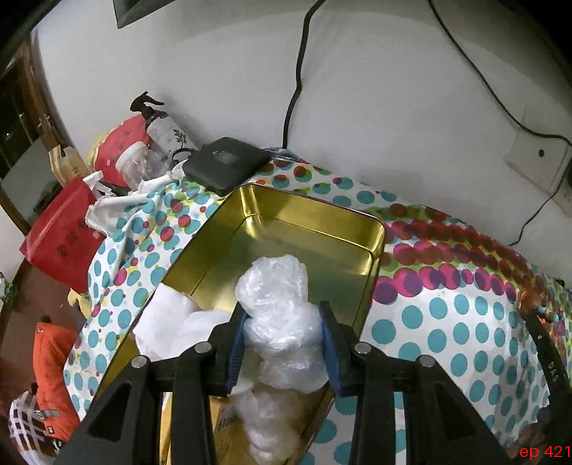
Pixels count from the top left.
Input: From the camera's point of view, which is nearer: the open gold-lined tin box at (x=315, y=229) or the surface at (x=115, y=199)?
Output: open gold-lined tin box at (x=315, y=229)
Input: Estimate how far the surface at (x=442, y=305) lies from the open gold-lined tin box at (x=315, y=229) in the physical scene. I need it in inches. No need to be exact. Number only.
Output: 6
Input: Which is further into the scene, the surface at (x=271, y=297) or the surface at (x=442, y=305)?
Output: surface at (x=442, y=305)
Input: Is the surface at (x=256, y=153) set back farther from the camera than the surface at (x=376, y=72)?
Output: Yep.
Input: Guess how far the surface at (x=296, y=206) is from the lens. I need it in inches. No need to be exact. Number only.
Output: 9
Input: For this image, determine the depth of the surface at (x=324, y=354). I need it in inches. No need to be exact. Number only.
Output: 4
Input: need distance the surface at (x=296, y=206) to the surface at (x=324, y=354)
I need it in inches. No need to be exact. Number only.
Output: 6
